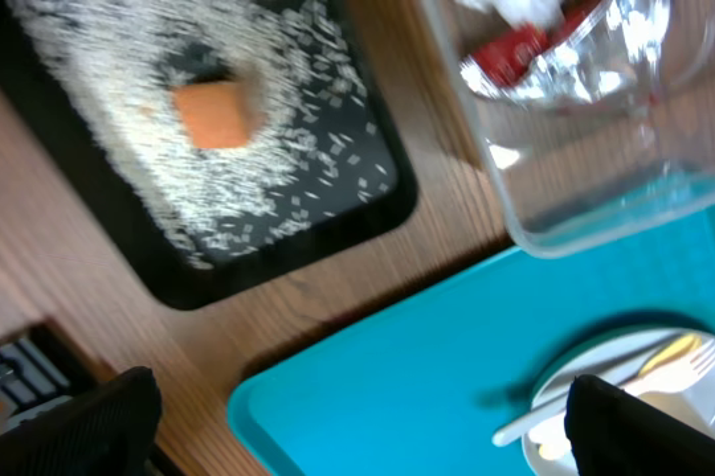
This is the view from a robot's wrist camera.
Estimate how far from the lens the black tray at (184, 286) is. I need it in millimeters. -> 299 millimeters
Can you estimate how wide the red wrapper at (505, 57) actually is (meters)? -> 0.022 meters
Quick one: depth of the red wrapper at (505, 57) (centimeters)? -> 22.4 centimeters
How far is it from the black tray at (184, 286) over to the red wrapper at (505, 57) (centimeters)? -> 24.8 centimeters
